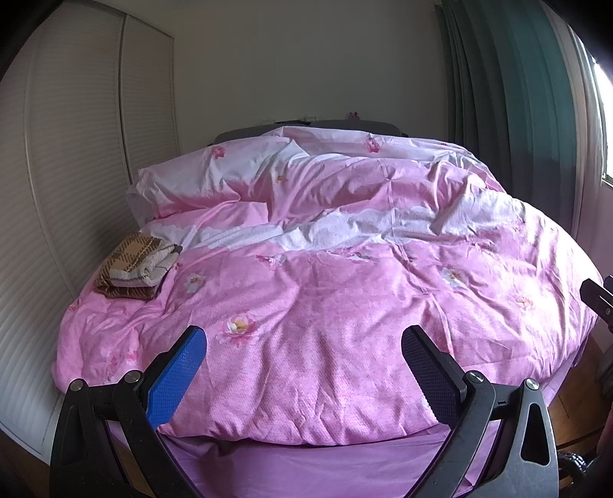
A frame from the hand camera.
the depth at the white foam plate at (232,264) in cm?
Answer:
white foam plate not visible
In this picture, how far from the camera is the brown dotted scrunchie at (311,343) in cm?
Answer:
not found
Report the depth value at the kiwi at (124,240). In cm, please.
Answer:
can't see any kiwi
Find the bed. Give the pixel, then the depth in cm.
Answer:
(345,326), 36.8 cm
